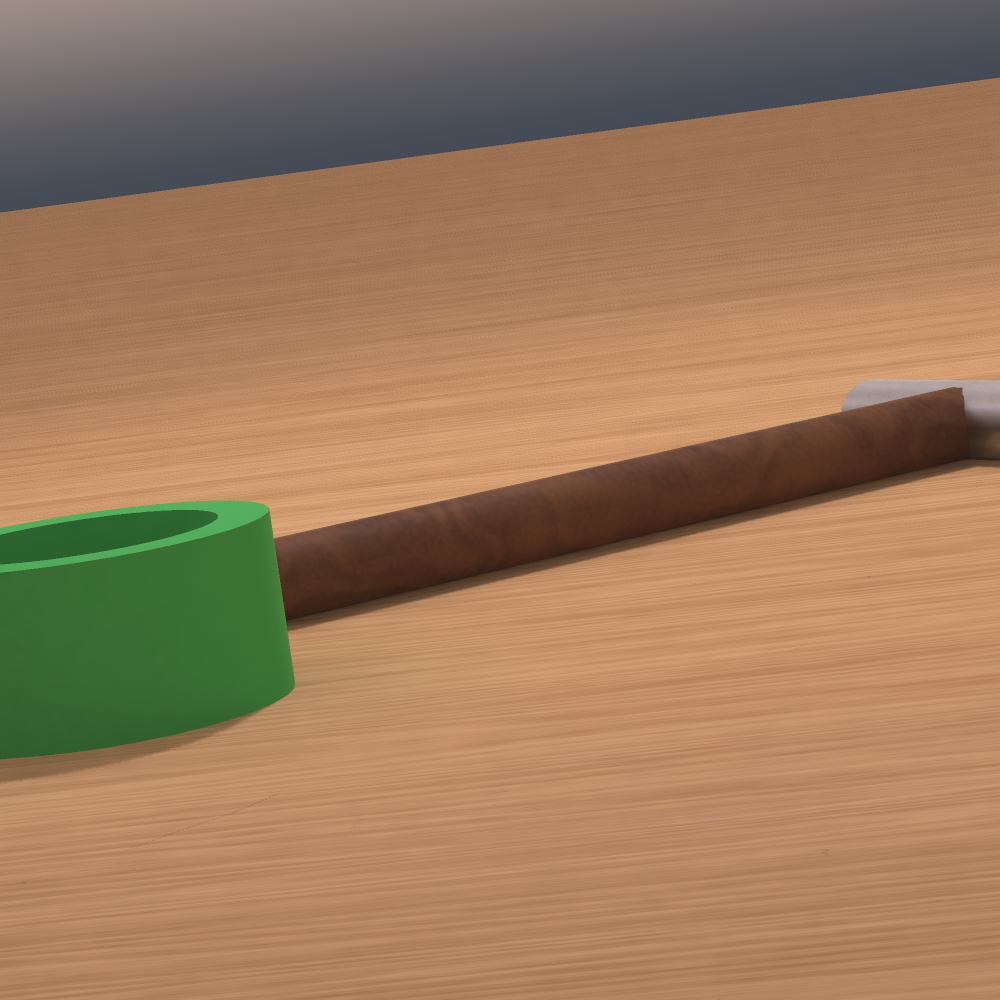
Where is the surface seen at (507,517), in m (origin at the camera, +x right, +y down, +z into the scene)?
(0.002, 0.005, 1.068)

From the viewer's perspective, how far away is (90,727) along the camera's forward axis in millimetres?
881

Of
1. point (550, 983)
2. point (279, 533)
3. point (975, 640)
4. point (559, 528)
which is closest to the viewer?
point (550, 983)

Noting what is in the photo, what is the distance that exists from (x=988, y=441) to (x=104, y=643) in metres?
0.389

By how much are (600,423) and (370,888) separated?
0.762m

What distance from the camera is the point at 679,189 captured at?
326.4 cm

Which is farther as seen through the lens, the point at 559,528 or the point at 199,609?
the point at 559,528

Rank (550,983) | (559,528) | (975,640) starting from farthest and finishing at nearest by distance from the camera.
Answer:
(559,528) → (975,640) → (550,983)

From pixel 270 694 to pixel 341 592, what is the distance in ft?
0.429

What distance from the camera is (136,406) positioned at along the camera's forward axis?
5.960ft

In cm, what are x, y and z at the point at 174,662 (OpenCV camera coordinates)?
(-8.3, 4.1, 88.6)

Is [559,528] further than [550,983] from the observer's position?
Yes

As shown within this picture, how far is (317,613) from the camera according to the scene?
1.043 metres

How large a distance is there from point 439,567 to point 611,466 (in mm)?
76

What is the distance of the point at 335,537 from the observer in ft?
3.411

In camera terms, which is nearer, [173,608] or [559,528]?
[173,608]

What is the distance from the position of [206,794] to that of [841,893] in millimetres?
213

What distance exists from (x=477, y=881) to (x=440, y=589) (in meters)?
0.379

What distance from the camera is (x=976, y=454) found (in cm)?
117.2

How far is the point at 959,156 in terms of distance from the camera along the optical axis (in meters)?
3.154

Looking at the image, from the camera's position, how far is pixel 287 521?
4.173 feet

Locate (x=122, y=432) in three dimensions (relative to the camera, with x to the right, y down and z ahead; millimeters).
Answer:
(-184, -33, 1689)

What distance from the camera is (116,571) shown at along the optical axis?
2.879 feet
